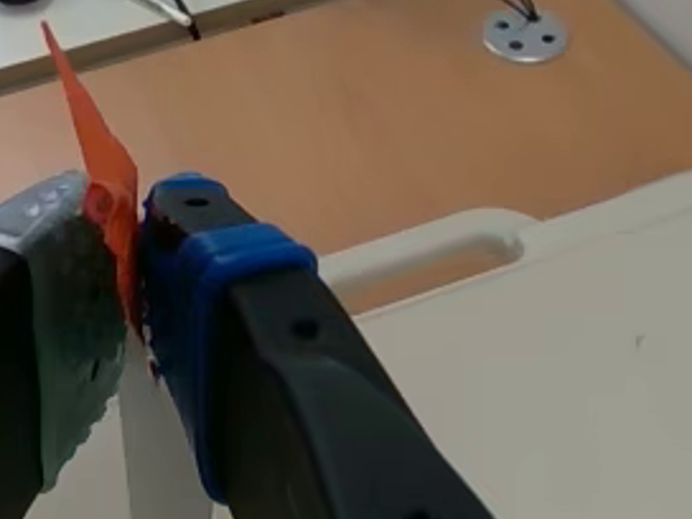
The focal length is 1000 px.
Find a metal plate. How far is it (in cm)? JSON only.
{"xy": [515, 39], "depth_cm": 86.6}
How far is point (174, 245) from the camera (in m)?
0.11
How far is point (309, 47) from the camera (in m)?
0.89
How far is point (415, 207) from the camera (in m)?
0.75
